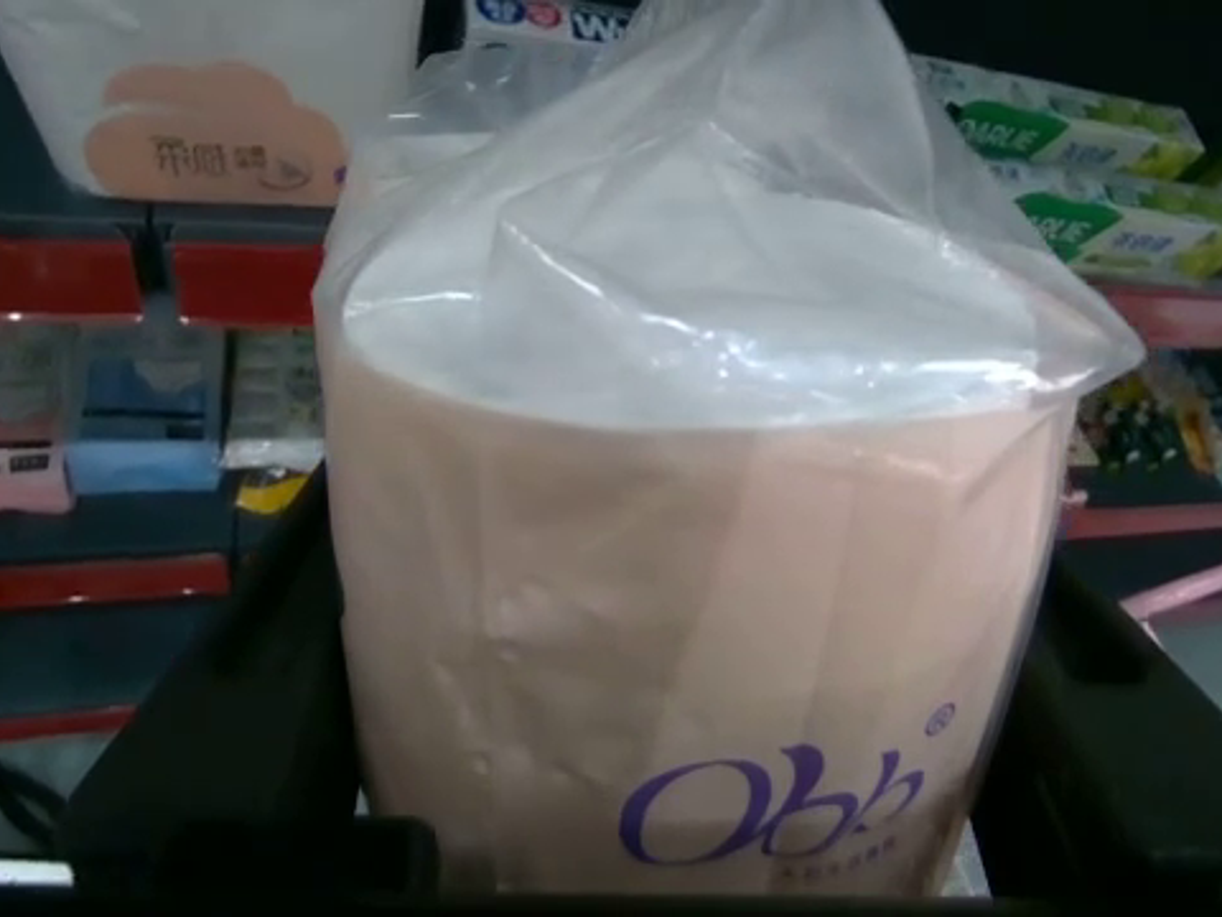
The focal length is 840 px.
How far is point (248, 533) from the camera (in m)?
0.734
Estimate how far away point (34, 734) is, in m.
0.976
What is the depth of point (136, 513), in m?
0.722
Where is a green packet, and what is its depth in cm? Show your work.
Location: (1129, 227)
Endpoints: (1119, 272), (1130, 176)
Apparent size = √((1130 − 1119)² + (272 − 176)²) = 97 px
Actual size ≈ 5.8 cm
Depth = focal length × actual size / apparent size = 840 × 5.8 / 97 = 50.2 cm
